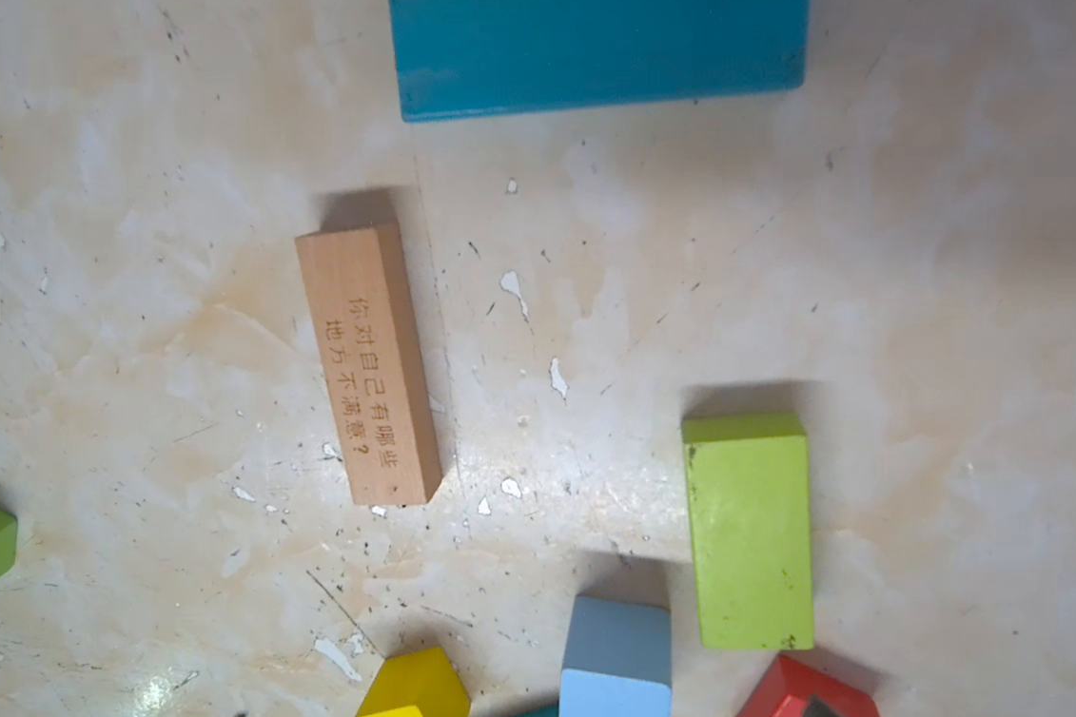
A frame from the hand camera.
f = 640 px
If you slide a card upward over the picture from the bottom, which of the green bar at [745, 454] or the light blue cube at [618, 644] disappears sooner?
the light blue cube
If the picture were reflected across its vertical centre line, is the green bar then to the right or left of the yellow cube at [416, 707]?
left
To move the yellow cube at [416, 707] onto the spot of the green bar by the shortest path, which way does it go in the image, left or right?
right
